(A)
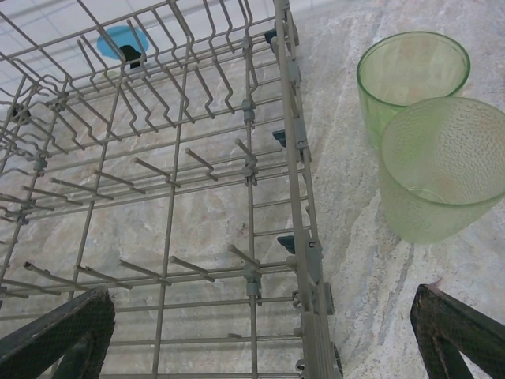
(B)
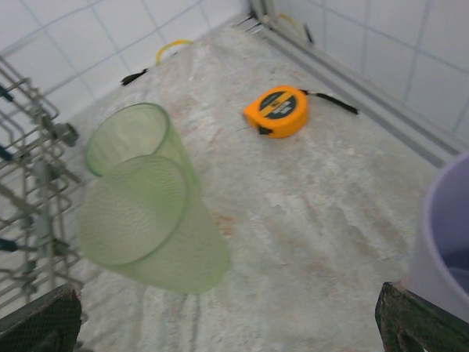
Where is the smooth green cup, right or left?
Left.

